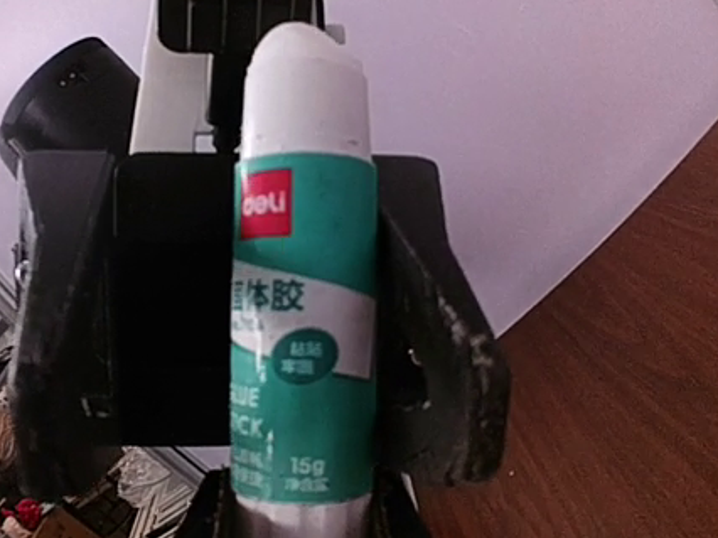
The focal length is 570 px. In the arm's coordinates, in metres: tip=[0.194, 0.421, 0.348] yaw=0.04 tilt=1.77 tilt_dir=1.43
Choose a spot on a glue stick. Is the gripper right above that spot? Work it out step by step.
Glue stick: at (302, 390)
Spot straight below the gripper: (298, 499)
Offset right in the image ≈ 0.019 m
Offset up in the image ≈ -0.007 m (as if seen from straight overhead; perspective puts the point's pixel above the landing spot)
Image right, in the arm's axes = (cos(yaw), sin(yaw)) = (cos(0.04), sin(0.04)) = (0.999, 0.040)
Image up, in the arm's axes = (-sin(yaw), cos(yaw)) = (-0.040, 0.999)
Move = offset right × image right + offset up × image up = 0.019 × (0.999, 0.040) + (-0.007) × (-0.040, 0.999) = (0.019, -0.006) m
Target = tip + move = (0.194, 0.421) + (0.019, -0.006) = (0.213, 0.415) m
Distance to move = √(0.019² + (-0.006)²) = 0.01992 m
Lined up (within 0.02 m)? 0.01992 < 0.02, so yes
